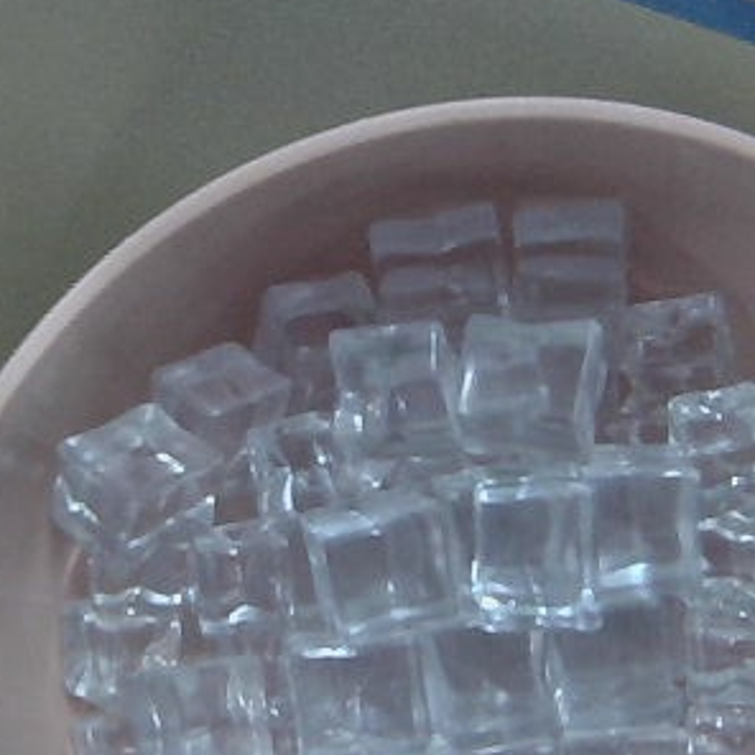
<question>If you had to point to where the ice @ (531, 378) is, would you point right or left of centre?</question>
<answer>right</answer>
<question>Suppose the image is mirrored so that its left and right trade places. Is the ice then on the left or right side?</question>
<answer>left</answer>
